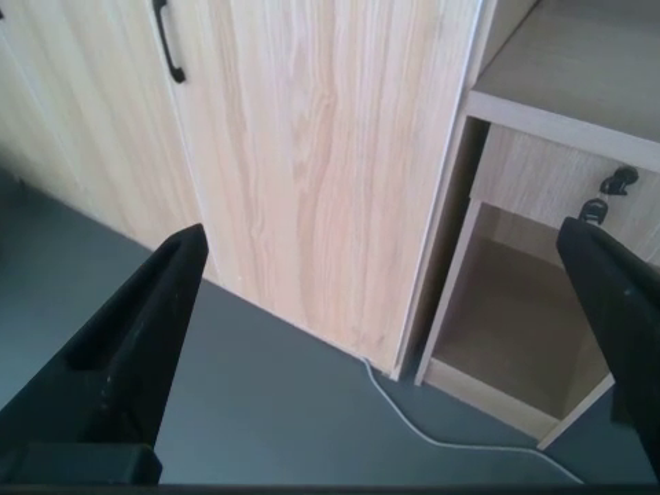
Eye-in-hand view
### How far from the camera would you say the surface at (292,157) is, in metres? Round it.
0.65 m.

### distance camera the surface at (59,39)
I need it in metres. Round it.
0.75 m.

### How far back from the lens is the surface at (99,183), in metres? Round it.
1.01 m.

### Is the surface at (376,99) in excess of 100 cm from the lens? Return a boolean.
False

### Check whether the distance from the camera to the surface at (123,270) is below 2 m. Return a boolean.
True

